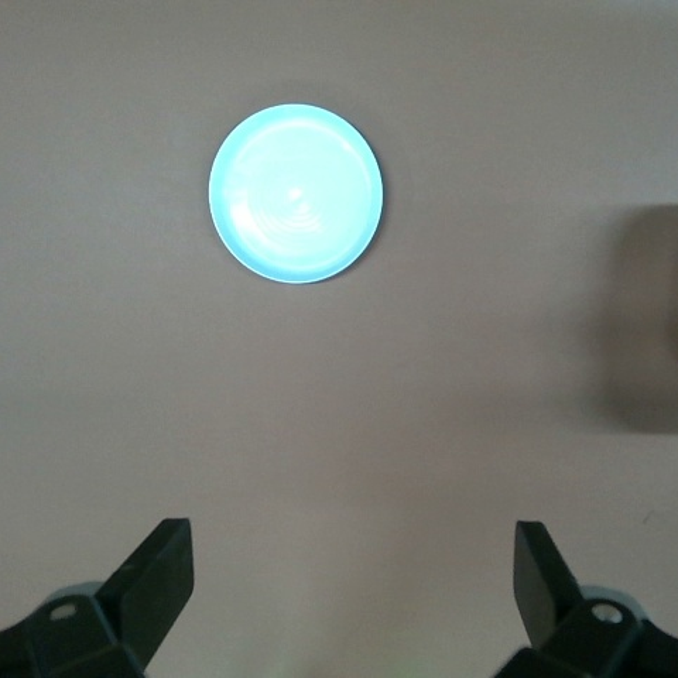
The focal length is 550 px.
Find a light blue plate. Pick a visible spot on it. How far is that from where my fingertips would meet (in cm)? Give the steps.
Where the fingertips would meet: pixel (352, 552), depth ~ 16.4 cm
Light blue plate: pixel (295, 182), depth ~ 58.7 cm
Forward = object depth - fingertip depth = 58.7 - 16.4 = 42.3 cm
Right of the fingertips ~ -8.8 cm
Down from the fingertips ~ -23.6 cm
Total distance = sqrt(forward**2 + right**2 + down**2) = sqrt(42.3**2 + (-8.8)**2 + (-23.6)**2) = 49.2 cm
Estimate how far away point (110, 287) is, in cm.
61.4
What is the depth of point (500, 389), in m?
0.623
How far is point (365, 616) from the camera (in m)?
0.669
